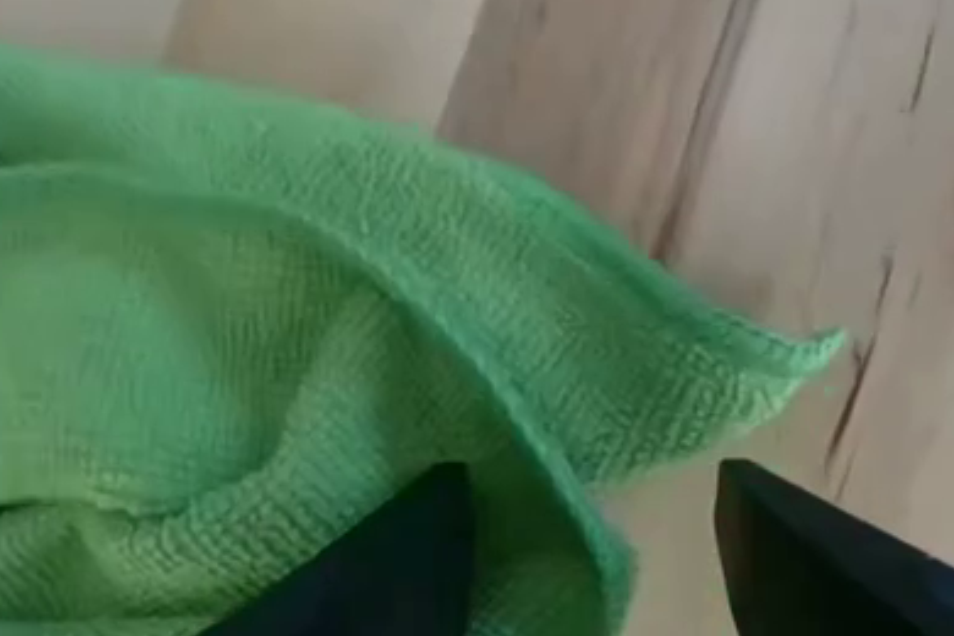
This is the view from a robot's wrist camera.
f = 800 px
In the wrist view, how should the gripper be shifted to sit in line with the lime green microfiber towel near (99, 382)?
Left by 7.0 cm and up by 1.4 cm
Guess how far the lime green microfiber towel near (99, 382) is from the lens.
11.1 cm
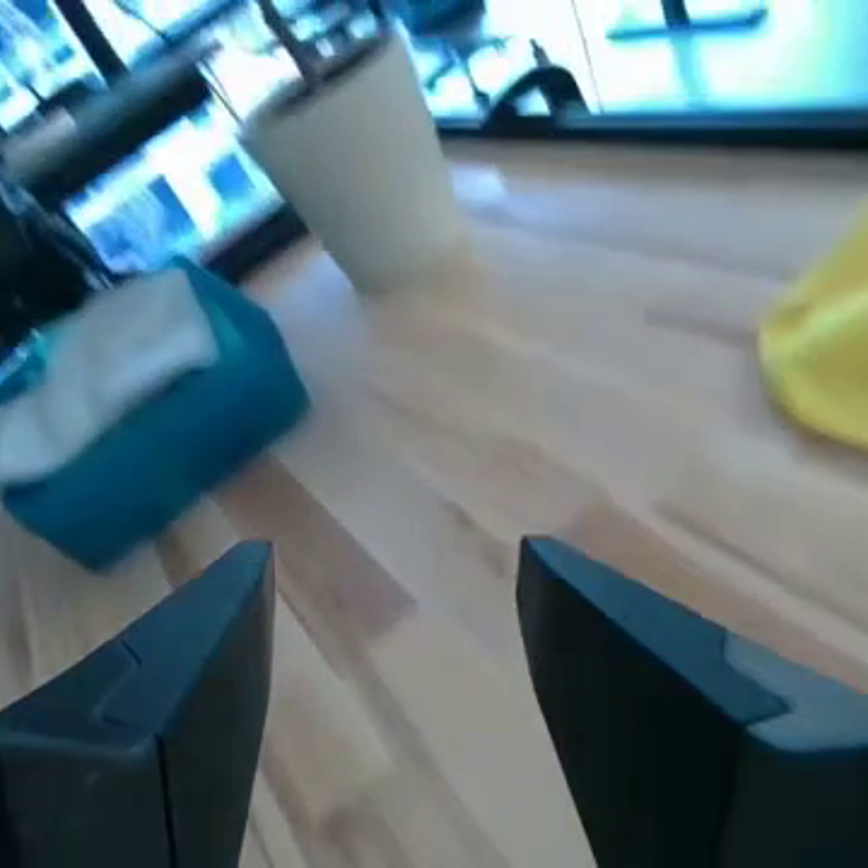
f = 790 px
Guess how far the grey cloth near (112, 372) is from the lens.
48.0 cm
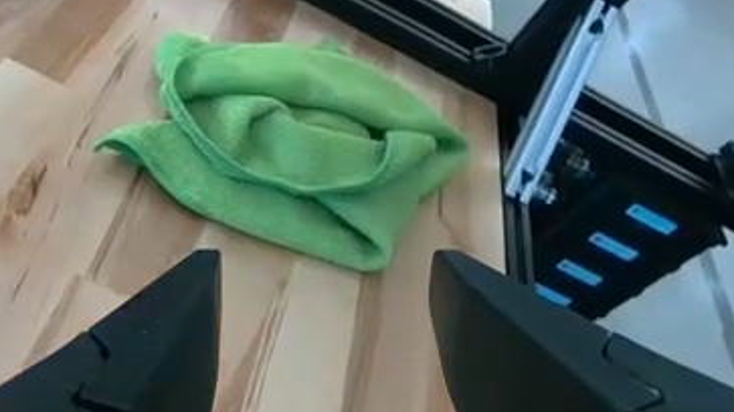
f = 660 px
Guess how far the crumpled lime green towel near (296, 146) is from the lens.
34.7 cm
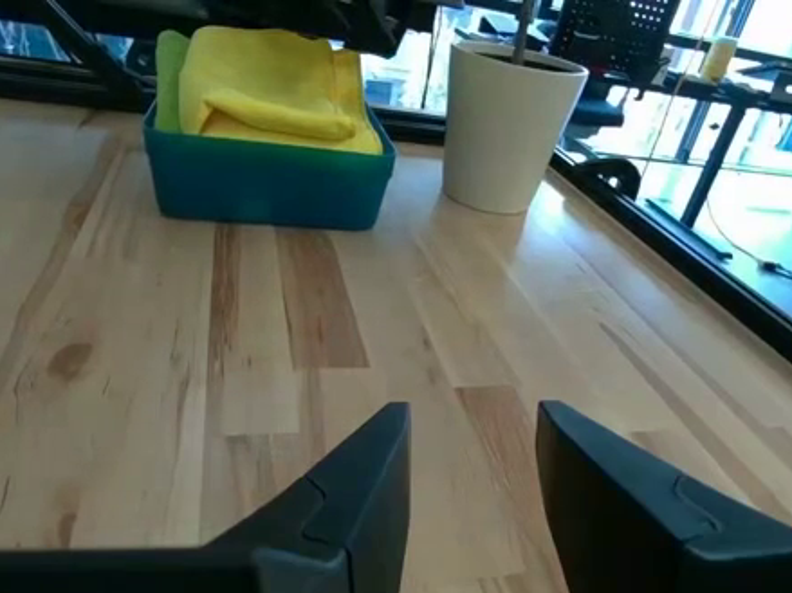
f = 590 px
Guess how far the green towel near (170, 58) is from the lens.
42.2 cm
